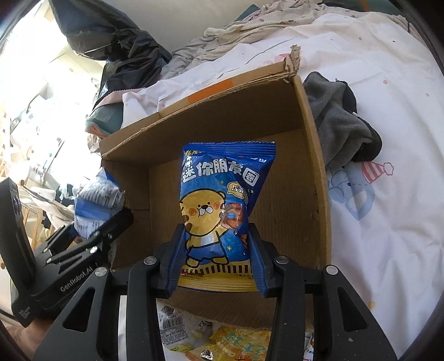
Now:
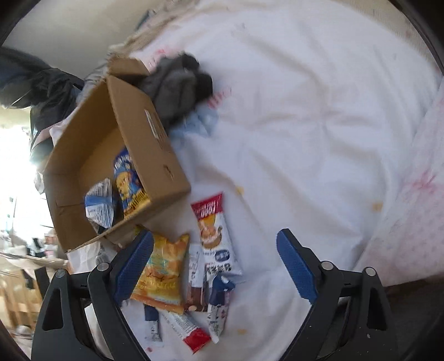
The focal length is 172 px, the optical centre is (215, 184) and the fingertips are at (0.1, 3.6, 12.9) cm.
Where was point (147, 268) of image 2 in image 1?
[241, 354]
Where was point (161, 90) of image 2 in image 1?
[324, 126]
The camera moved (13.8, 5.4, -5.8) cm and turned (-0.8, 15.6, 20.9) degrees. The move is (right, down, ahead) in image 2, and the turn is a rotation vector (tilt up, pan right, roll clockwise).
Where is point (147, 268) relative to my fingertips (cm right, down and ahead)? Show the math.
In image 1: (241, 354)
Lens distortion: too large to triangulate
Depth by eye ≈ 17.8 cm
Right of the camera ≈ -8.1 cm
Down from the camera ≈ 10.1 cm
From the fingertips = (right, down, depth) − fingertips = (-8.1, 10.1, 17.8) − (0.1, 3.6, 12.9) = (-8.2, 6.5, 4.9) cm
Between the fingers? no
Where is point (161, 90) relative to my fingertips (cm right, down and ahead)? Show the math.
In image 1: (324, 126)
Lens distortion: too large to triangulate
Depth by eye ≈ 24.9 cm
Right of the camera ≈ -9.0 cm
Down from the camera ≈ -16.0 cm
From the fingertips = (right, down, depth) − fingertips = (-9.0, -16.0, 24.9) − (0.1, 3.6, 12.9) = (-9.1, -19.6, 12.0) cm
Between the fingers? no
